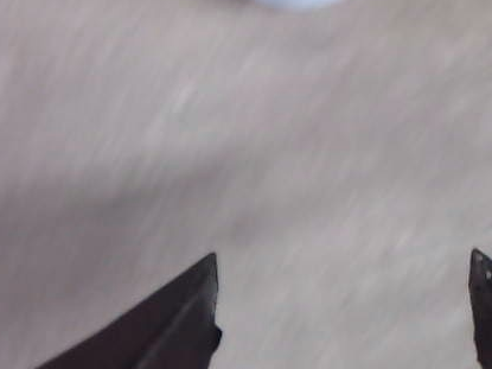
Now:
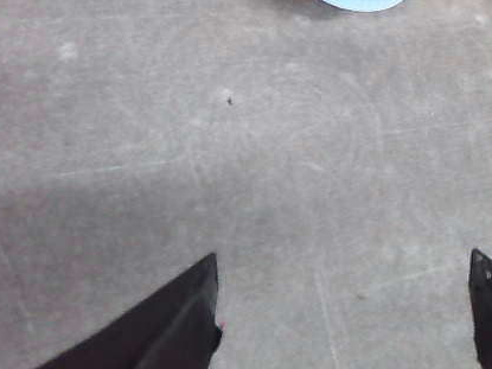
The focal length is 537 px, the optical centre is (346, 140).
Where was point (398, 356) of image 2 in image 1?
[395, 357]
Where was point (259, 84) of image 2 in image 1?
[216, 84]
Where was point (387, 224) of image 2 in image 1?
[370, 219]
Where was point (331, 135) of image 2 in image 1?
[301, 130]
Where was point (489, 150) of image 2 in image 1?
[473, 124]
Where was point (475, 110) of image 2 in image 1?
[455, 84]
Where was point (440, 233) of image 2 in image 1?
[428, 220]
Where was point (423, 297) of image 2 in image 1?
[416, 291]
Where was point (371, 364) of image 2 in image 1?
out of view
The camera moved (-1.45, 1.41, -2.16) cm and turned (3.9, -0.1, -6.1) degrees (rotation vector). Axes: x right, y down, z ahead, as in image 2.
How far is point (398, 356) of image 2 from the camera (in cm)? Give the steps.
Same point in image 1: (395, 357)
Lens distortion: small
Corrected for the turn = (395, 357) rotated by (-3.9, 0.1, 6.1) degrees = (371, 405)
Parallax in y = 405 - 356 = 49 px
Pixels from centre = 405 - 140 = 265 px
Depth = (focal length * move down - pixels from centre * move ahead) / parallax = (537 * 1.41 - 265 * (-2.16)) / 49 = (757.17 - (-572.4)) / 49 = 1329.57 / 49 = 27.1 cm
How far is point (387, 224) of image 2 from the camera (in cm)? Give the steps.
Same point in image 1: (370, 219)
Lens distortion: small
Corrected for the turn = (370, 219) rotated by (-3.9, 0.1, 6.1) degrees = (361, 259)
Parallax in y = 259 - 224 = 35 px
Pixels from centre = 259 - 140 = 119 px
Depth = (focal length * move down - pixels from centre * move ahead) / parallax = (537 * 1.41 - 119 * (-2.16)) / 35 = (757.17 - (-257.04)) / 35 = 1014.21 / 35 = 29.0 cm
